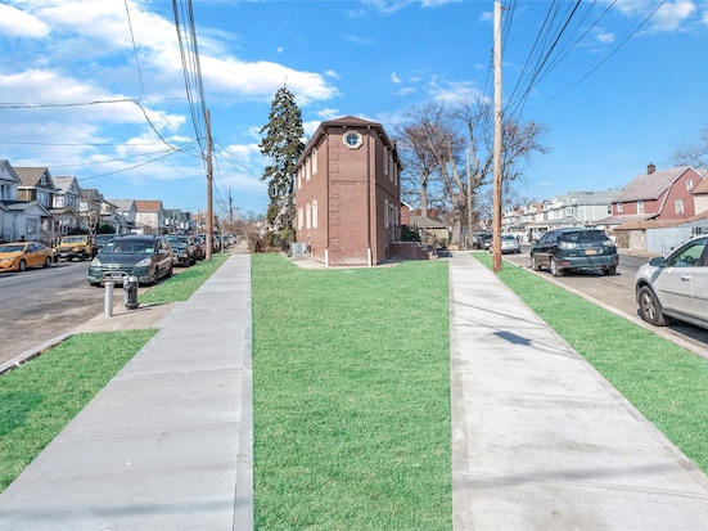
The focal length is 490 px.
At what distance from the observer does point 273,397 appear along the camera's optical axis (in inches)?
183

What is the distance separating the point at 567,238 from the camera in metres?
16.1

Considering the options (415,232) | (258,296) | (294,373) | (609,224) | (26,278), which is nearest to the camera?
(294,373)

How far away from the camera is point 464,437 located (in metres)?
3.79

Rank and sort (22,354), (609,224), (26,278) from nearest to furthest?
(22,354) < (26,278) < (609,224)

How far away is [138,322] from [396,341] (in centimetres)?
508

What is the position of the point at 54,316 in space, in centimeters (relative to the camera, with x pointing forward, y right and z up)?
(1046, -645, -111)

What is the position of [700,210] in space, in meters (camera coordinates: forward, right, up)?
(45.05, 31.77, 5.07)

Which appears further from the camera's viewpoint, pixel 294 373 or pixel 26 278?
pixel 26 278

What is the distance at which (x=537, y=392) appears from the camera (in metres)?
4.88

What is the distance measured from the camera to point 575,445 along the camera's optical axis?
12.2 feet

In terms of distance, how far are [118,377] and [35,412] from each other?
1101 millimetres

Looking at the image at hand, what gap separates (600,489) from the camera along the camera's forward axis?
3105 mm

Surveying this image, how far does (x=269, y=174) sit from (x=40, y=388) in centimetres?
4102

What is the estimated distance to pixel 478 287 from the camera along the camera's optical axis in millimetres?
13047

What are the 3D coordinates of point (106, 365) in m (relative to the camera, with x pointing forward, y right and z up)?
(5.99, -3.06, -1.23)

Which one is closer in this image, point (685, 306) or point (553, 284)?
point (685, 306)

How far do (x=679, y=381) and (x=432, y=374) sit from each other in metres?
2.54

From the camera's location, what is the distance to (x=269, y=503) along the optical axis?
287cm

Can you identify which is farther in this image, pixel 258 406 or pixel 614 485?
pixel 258 406

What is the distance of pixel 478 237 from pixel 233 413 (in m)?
49.7

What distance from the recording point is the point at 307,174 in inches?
1111

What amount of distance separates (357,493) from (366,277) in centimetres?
1312
